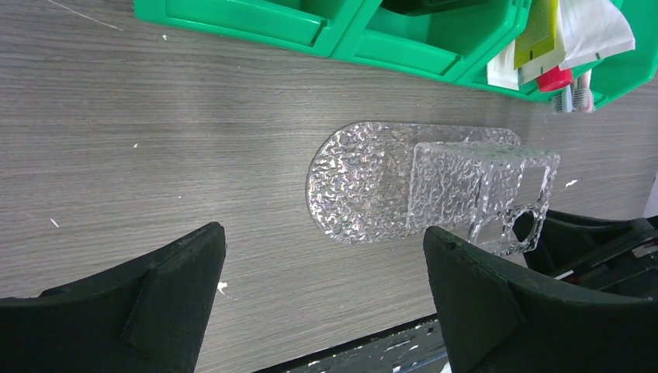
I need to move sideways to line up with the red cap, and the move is 20.5 cm to the right.
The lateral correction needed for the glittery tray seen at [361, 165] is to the right.
